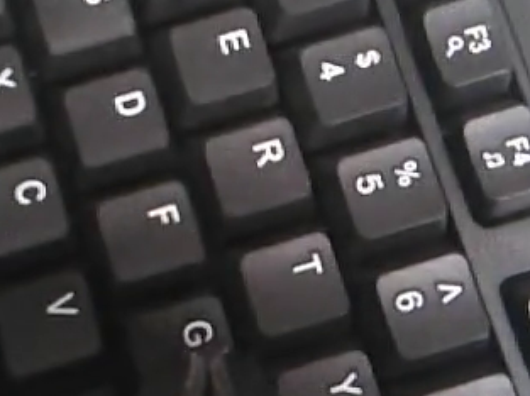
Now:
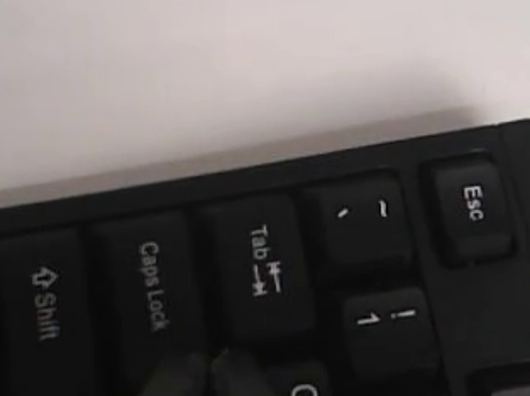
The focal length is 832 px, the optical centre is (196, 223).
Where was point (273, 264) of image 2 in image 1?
out of view
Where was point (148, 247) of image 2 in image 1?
out of view
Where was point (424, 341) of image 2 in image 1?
out of view
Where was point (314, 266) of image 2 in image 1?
out of view
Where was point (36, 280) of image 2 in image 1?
out of view
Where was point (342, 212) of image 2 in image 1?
out of view
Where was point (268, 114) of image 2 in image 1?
out of view
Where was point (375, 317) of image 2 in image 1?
out of view
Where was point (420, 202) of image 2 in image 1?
out of view
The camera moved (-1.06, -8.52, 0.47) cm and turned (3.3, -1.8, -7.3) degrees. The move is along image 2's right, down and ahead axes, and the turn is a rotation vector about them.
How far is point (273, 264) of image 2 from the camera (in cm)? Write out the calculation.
In image 1: out of view, so can't triangulate
Depth ≈ 14.4 cm
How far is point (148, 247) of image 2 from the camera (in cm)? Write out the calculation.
In image 1: out of view, so can't triangulate
Depth ≈ 14.5 cm
